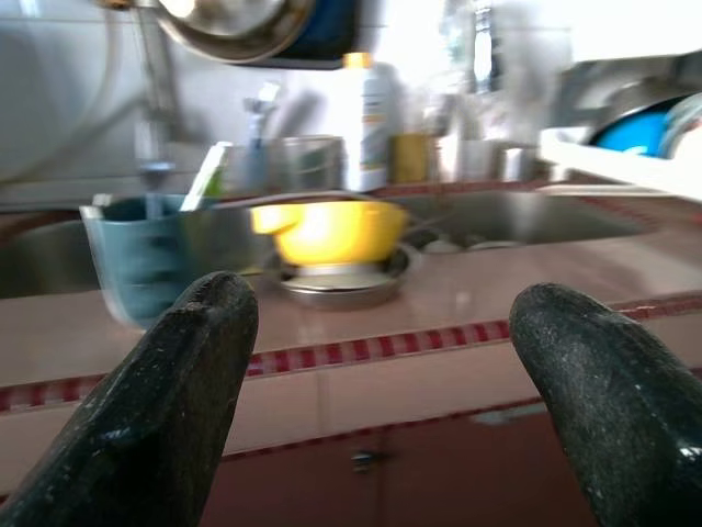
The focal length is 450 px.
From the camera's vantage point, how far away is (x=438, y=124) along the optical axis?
0.780m

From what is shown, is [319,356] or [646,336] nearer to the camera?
[646,336]

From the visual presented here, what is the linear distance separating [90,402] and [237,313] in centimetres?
3.2

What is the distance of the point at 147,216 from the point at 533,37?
81.7cm

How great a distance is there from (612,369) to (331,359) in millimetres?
269

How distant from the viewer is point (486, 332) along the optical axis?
353mm

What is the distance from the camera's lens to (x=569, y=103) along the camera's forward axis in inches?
33.81

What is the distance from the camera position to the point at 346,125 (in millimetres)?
745

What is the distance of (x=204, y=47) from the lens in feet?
2.277

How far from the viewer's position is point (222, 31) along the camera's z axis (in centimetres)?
66.4

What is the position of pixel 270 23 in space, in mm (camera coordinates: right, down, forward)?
(-128, -361, 669)

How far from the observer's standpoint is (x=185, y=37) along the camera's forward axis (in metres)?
0.687

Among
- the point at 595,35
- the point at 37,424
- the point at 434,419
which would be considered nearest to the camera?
the point at 37,424

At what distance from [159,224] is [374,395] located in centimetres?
20.2

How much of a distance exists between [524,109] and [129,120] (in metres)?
0.713

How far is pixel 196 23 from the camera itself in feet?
2.168

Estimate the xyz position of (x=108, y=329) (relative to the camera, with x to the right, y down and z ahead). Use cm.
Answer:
(-20.0, 5.6, 35.5)

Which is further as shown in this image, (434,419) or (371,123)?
(371,123)

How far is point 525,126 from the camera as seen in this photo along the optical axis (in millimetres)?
852

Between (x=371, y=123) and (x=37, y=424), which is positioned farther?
(x=371, y=123)

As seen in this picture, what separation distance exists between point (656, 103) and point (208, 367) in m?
0.887

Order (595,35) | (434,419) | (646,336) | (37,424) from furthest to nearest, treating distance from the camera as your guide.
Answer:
1. (595,35)
2. (434,419)
3. (37,424)
4. (646,336)

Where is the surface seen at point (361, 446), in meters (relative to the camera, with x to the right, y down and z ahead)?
(0.007, 0.184, 0.436)
